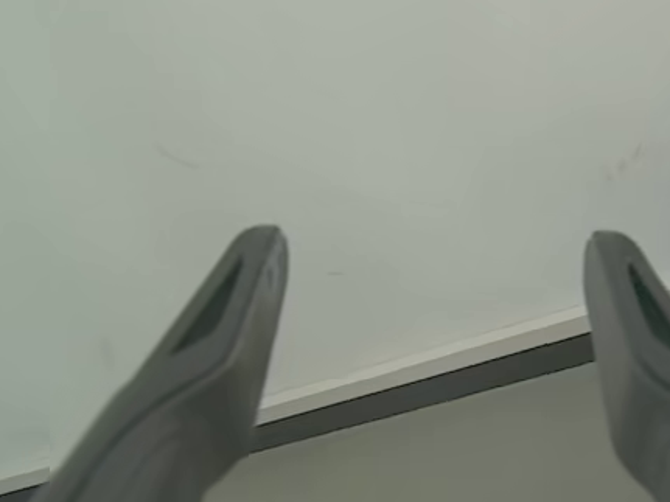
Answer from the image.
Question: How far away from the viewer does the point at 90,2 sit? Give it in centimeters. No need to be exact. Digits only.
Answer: 64

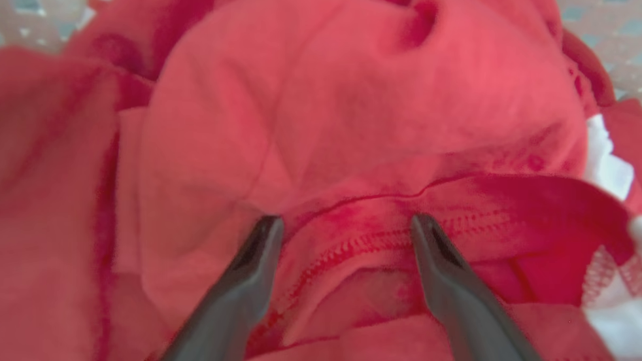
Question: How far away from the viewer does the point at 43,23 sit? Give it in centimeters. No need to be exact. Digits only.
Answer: 9

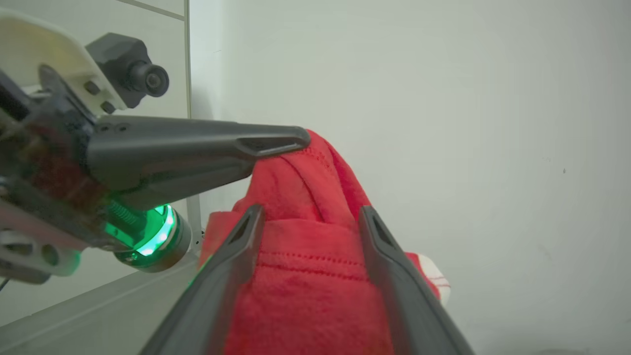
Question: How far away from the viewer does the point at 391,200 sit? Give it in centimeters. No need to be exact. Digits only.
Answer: 63

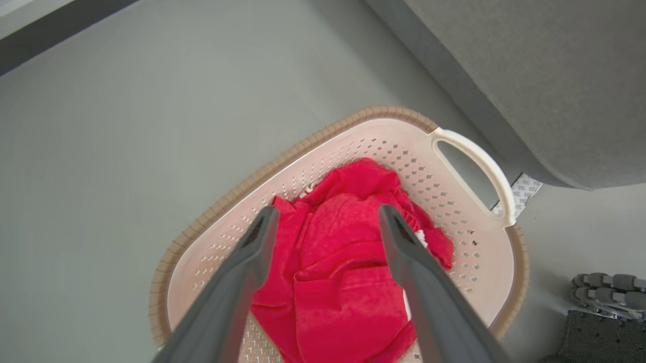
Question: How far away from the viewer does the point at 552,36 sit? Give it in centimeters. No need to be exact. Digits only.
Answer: 22

